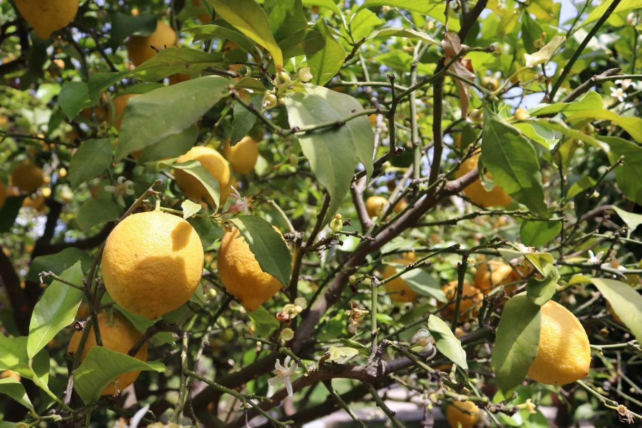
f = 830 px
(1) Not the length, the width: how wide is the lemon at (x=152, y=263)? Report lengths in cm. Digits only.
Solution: 7.2
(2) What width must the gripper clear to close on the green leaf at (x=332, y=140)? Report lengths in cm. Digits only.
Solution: 4.7
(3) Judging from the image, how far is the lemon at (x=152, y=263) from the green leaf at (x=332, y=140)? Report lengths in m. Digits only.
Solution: 0.161
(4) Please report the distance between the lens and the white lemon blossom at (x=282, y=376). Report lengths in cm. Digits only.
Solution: 63.3
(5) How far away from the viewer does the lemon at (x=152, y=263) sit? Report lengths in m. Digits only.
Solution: 0.585
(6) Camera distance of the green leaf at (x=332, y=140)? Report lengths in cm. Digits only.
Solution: 53.1
